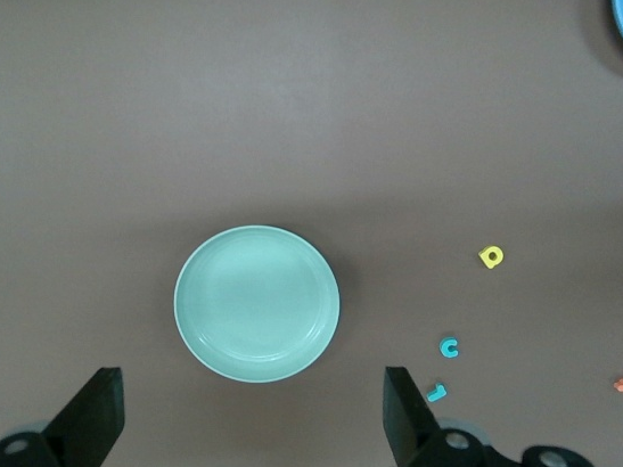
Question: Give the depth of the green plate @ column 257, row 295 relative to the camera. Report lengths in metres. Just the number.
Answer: 0.546

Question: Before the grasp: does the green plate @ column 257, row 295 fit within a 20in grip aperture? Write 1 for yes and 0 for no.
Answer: 1

